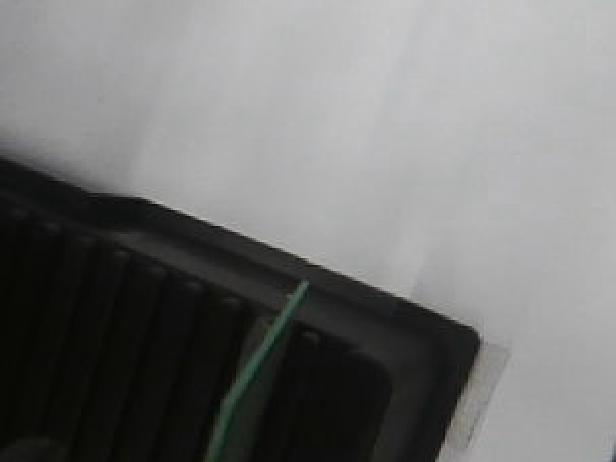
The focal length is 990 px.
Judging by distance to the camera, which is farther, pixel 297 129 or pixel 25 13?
pixel 25 13

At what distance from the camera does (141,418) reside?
211mm

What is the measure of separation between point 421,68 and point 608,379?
0.266 feet

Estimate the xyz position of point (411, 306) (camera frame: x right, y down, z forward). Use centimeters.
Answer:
(2.4, 1.7, 22.5)

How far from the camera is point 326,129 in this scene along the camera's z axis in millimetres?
237

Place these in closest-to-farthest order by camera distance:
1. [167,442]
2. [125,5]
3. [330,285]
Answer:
[167,442] → [330,285] → [125,5]

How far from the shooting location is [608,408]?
0.685 ft

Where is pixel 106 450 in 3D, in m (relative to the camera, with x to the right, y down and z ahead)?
(-0.043, 0.047, 0.213)

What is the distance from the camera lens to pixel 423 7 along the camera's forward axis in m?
0.23

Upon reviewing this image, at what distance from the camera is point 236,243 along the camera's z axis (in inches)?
9.52

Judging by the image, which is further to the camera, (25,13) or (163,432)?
(25,13)

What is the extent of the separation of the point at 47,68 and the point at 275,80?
65mm

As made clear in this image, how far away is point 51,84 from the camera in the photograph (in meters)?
0.27

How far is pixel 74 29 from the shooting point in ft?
0.87

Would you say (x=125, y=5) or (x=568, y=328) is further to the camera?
(x=125, y=5)

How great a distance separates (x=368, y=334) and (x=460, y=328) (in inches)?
0.98

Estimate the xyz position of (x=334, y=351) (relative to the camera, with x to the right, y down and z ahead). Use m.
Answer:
(0.005, 0.024, 0.197)

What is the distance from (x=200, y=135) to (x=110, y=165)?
0.086 ft

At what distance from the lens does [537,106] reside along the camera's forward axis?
22.0cm

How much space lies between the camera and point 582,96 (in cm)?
21.7

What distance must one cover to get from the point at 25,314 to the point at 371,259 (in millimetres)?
79

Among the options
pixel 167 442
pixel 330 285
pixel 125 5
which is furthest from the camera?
pixel 125 5
